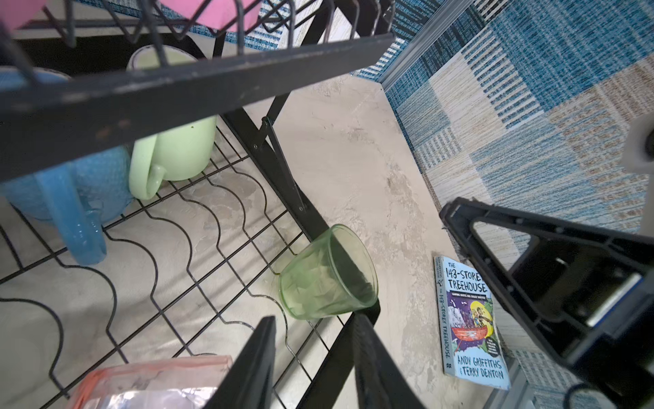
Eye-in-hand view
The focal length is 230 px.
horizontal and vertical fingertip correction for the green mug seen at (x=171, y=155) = Left by 13.4 cm, up by 2.6 cm
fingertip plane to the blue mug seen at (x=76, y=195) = 7.0 cm
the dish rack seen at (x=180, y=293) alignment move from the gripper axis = Left by 13.3 cm, down by 9.2 cm
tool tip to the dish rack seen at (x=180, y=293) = 19.0 cm
